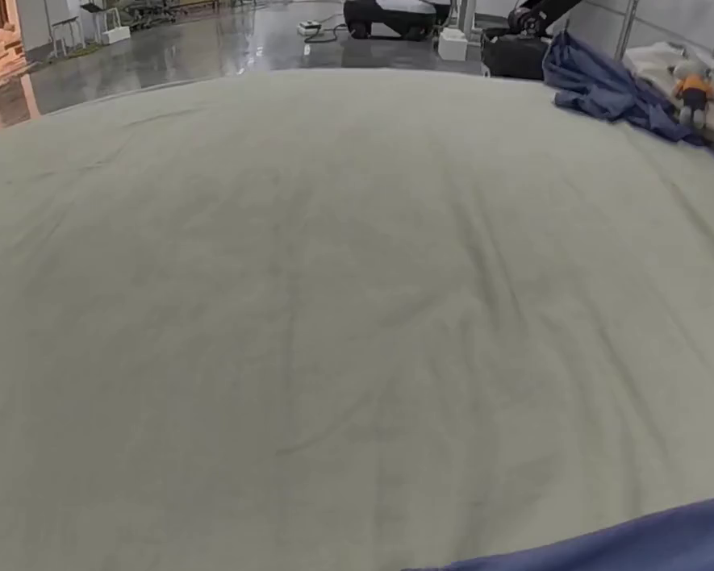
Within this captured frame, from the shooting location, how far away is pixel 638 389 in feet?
0.708

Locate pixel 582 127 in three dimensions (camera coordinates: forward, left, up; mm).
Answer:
(567, -298, 232)

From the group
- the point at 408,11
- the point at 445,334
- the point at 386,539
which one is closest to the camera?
the point at 386,539

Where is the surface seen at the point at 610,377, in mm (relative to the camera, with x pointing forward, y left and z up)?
(223, -140, -47)

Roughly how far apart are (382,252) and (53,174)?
0.418 meters

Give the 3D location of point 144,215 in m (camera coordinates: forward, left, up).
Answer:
(0.361, 0.177, 0.063)

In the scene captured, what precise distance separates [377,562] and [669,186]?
50.6cm

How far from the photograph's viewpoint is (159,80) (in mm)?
3038

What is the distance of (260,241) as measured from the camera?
0.321 m

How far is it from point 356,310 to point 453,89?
0.531 metres

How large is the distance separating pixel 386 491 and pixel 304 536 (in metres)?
0.039

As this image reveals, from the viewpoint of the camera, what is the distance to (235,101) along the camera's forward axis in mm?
602

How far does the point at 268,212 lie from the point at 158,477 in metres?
0.222

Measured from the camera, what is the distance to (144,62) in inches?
142.36

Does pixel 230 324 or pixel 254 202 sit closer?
pixel 230 324

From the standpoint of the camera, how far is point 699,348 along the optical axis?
0.240 meters

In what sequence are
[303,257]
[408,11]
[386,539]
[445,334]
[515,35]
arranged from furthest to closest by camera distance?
[408,11] > [515,35] > [303,257] > [445,334] > [386,539]

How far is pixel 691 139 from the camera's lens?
605 mm

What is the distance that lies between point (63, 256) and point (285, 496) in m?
0.278

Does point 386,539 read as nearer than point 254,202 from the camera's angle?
Yes

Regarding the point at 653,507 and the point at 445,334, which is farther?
the point at 445,334

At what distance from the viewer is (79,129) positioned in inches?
23.20

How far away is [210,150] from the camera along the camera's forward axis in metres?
0.461
